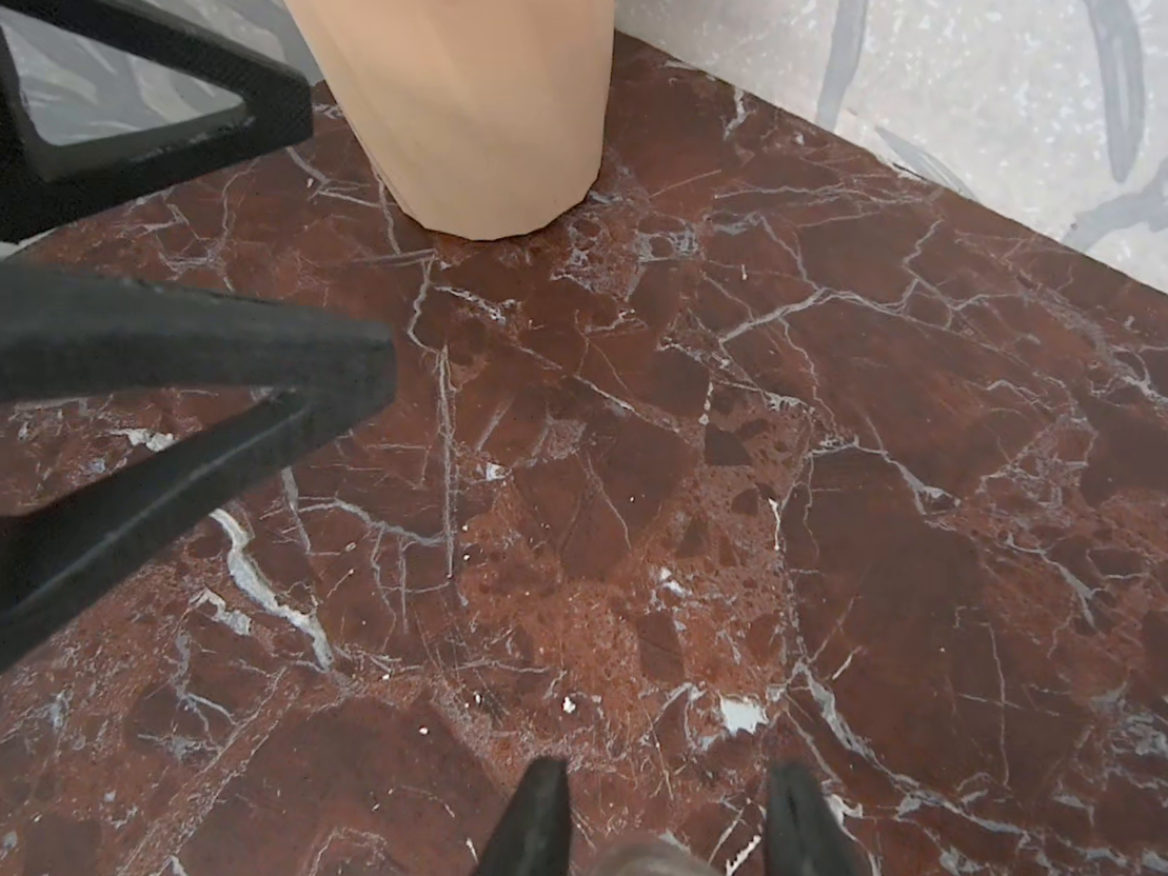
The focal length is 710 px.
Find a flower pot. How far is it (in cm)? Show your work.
Position in the image: (464, 50)
Edge pixels: (297, 23), (609, 70)
Size in the image = √((609 − 297)² + (70 − 23)²) = 316 px
Actual size ≈ 17.1 cm
Distance = focal length × actual size / size in the image = 710 × 17.1 / 316 = 38.4 cm
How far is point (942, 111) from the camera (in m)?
0.514
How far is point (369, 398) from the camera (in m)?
0.123
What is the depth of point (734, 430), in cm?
40.8
